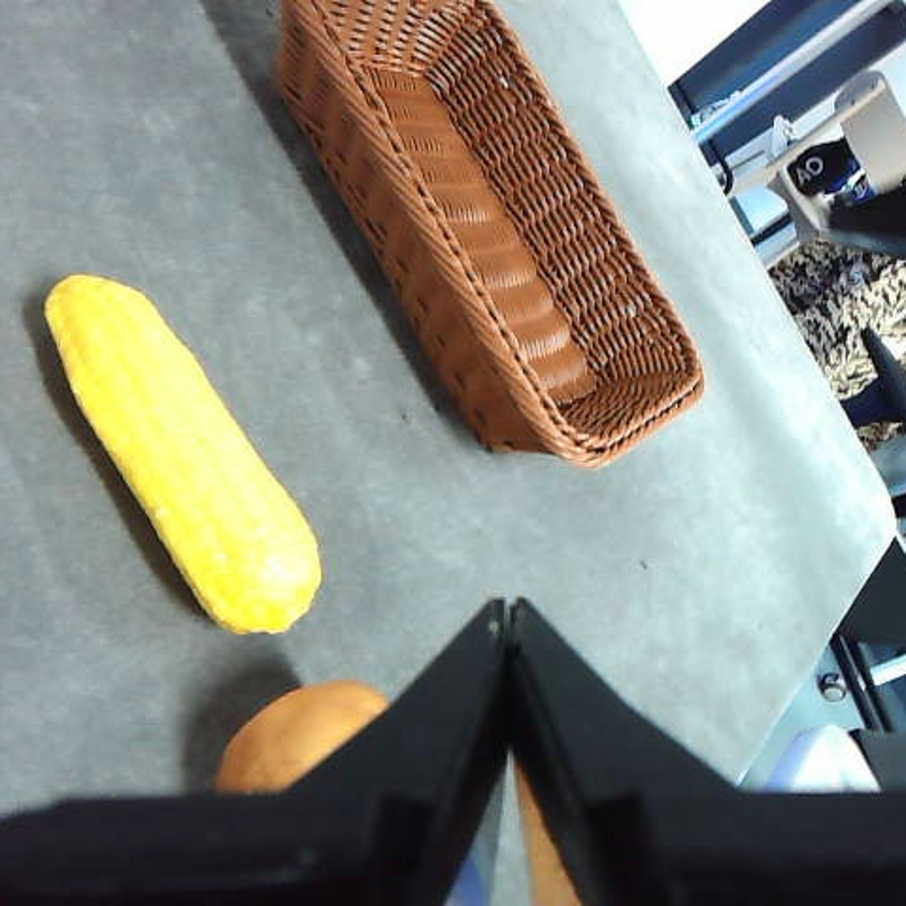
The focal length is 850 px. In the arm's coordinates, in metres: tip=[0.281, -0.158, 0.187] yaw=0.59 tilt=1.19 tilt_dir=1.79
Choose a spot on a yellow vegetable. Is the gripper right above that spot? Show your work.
Yellow vegetable: at (182, 455)
Where the gripper would land: (77, 857)
Gap right in the picture ≈ -0.017 m, after correcting for the viewing angle (in raw pixels, the point is right of the landing spot)
Gap up in the picture ≈ 0.106 m
Picture right, in the arm's axes = (cos(yaw), sin(yaw)) = (cos(0.59), sin(0.59)) = (0.831, 0.556)
Picture up, in the arm's axes = (-sin(yaw), cos(yaw)) = (-0.556, 0.831)
Move = gap right * picture right + gap up * picture up = -0.017 * (0.831, 0.556) + 0.106 * (-0.556, 0.831) = (-0.073, 0.079) m
Goal = tip + move = (0.281, -0.158) + (-0.073, 0.079) = (0.208, -0.079) m
Length of the move = sqrt((-0.073)^2 + 0.079^2) = 0.108 m
Lined up (within 0.02 m)? 0.108 >= 0.02, so no
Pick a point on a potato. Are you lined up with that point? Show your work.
Potato: at (295, 738)
Where the gripper would land: (77, 857)
Gap right in the picture ≈ 0.034 m
Gap up in the picture ≈ 0.027 m
Picture right, in the arm's axes = (cos(yaw), sin(yaw)) = (cos(0.59), sin(0.59)) = (0.831, 0.556)
Picture up, in the arm's axes = (-sin(yaw), cos(yaw)) = (-0.556, 0.831)
Move = gap right * picture right + gap up * picture up = 0.034 * (0.831, 0.556) + 0.027 * (-0.556, 0.831) = (0.013, 0.041) m
Goal = tip + move = (0.281, -0.158) + (0.013, 0.041) = (0.294, -0.117) m
Length of the move = sqrt(0.013^2 + 0.041^2) = 0.043 m
Lined up (within 0.02 m)? 0.043 >= 0.02, so no
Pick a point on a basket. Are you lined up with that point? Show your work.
Basket: at (493, 227)
Where the gripper would land: (77, 857)
Gap right in the picture ≈ 0.126 m
Gap up in the picture ≈ 0.377 m
Picture right, in the arm's axes = (cos(yaw), sin(yaw)) = (cos(0.59), sin(0.59)) = (0.831, 0.556)
Picture up, in the arm's axes = (-sin(yaw), cos(yaw)) = (-0.556, 0.831)
Move = gap right * picture right + gap up * picture up = 0.126 * (0.831, 0.556) + 0.377 * (-0.556, 0.831) = (-0.105, 0.383) m
Goal = tip + move = (0.281, -0.158) + (-0.105, 0.383) = (0.176, 0.225) m
Length of the move = sqrt((-0.105)^2 + 0.383^2) = 0.397 m
Lined up (within 0.02 m)? 0.397 >= 0.02, so no
